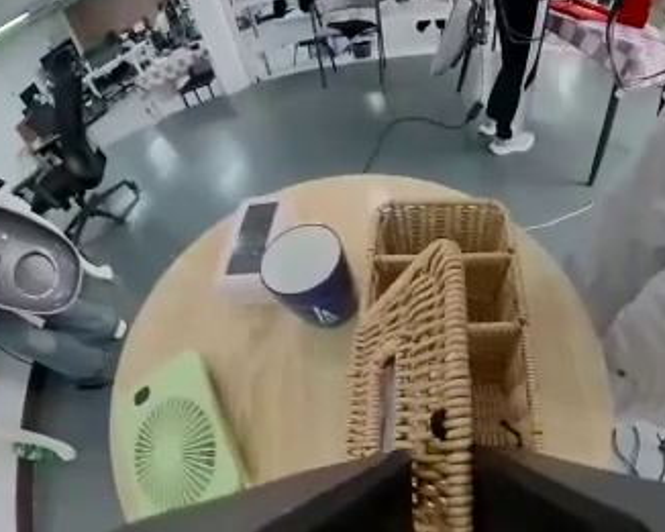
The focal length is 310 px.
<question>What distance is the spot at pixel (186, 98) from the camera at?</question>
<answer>309.9 centimetres.</answer>
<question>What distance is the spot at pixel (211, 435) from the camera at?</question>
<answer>27.9 centimetres.</answer>
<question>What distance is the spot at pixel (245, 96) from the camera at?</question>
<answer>266.5 centimetres.</answer>
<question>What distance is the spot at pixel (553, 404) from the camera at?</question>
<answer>20.8 centimetres.</answer>
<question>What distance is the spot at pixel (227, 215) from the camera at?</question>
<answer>174.2 centimetres.</answer>
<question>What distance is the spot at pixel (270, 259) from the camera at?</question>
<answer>28.4 centimetres.</answer>
